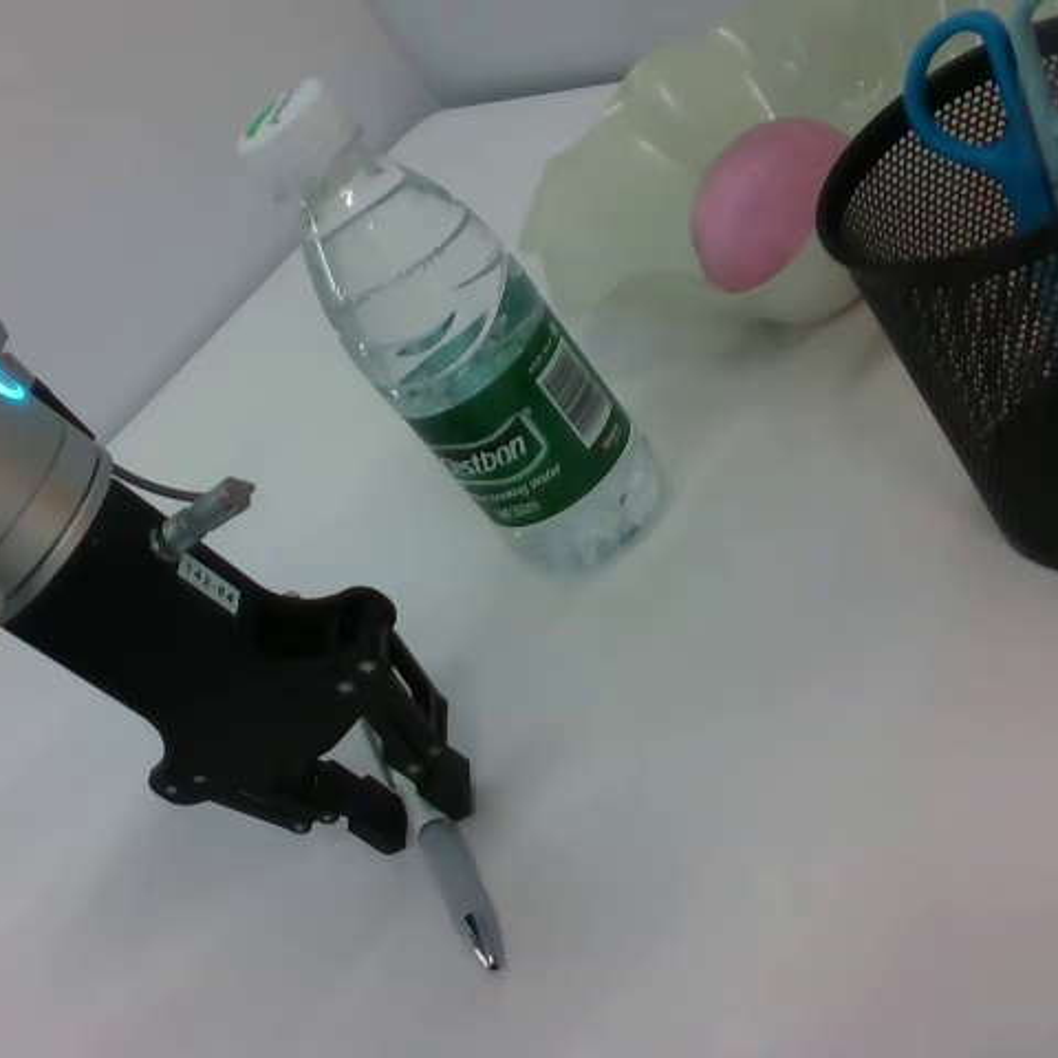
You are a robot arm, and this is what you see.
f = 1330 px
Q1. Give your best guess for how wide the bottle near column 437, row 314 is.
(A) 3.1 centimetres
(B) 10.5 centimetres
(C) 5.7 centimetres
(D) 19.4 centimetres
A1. C

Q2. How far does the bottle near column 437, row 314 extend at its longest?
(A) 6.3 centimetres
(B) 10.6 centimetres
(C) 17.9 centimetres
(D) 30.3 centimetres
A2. C

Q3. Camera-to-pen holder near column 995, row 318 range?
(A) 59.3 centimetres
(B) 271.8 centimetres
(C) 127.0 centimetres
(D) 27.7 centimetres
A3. D

